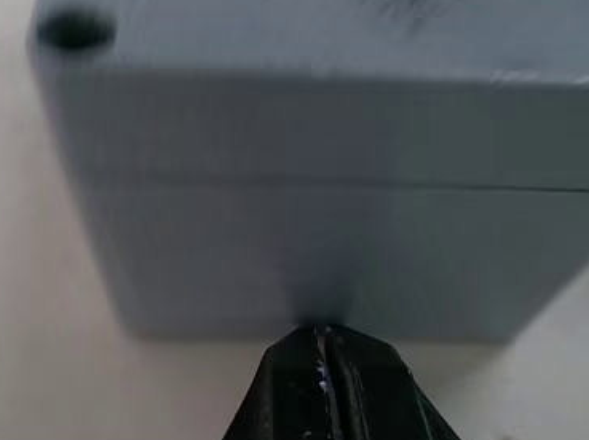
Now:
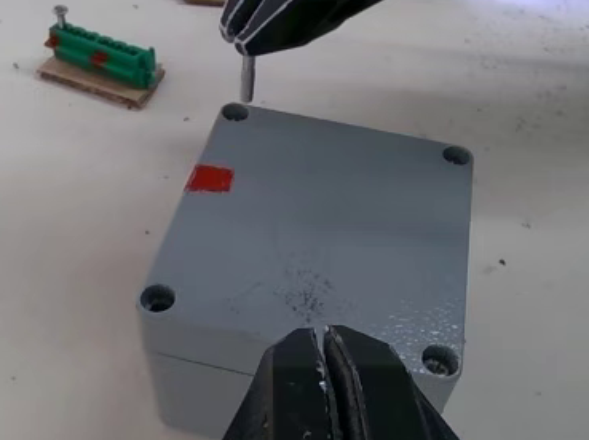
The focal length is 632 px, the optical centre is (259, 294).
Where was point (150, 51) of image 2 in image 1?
out of view
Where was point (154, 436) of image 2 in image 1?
[103, 298]
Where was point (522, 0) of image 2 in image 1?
out of view
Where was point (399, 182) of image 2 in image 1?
out of view
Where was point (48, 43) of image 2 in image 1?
out of view
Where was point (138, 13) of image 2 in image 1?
out of view
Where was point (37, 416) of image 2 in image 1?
out of view
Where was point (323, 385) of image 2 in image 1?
on the gripper
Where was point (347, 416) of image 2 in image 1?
on the gripper
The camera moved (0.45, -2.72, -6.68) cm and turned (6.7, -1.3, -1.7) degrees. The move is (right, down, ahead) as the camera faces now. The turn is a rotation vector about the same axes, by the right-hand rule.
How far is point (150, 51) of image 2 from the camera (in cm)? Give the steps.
Same point in image 1: out of view, so can't triangulate
Estimated depth ≈ 26.1 cm
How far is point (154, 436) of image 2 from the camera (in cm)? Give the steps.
Same point in image 1: (103, 298)
Lens distortion: small
Corrected for the turn = (103, 298) rotated by (-6.7, 1.3, 1.7) degrees = (116, 368)
Parallax in y = 368 − 436 = -68 px
Pixels from centre = 368 − 294 = 74 px
Depth = (focal length × move down − pixels from centre × move ahead) / parallax = (632 × (-2.72) − 74 × (-6.68)) / (-68) = (-1719.04 − (-494.32)) / (-68) = -1224.72 / (-68) = 18.0 cm
